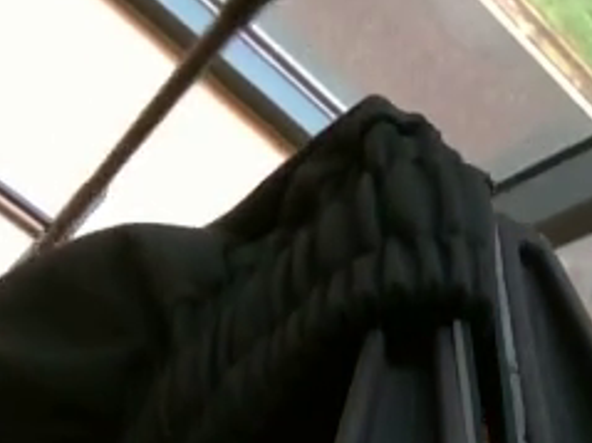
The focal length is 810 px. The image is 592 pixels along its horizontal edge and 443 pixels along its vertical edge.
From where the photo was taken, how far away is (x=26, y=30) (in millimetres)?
1299

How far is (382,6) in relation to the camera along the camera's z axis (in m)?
1.373

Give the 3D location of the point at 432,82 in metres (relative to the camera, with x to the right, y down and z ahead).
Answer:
(0.248, -0.248, 1.445)

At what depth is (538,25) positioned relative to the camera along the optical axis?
4.075 ft

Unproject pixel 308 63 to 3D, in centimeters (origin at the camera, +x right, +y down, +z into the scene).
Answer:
(2.8, -28.0, 146.5)

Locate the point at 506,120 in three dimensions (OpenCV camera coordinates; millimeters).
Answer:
(380, -182, 1424)

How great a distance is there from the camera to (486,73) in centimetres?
136.8

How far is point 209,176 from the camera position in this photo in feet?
4.541

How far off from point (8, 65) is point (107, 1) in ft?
0.668

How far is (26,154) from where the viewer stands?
49.10 inches

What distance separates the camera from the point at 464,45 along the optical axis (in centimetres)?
134.3

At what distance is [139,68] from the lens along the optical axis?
1374 mm

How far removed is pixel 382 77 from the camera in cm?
149.3
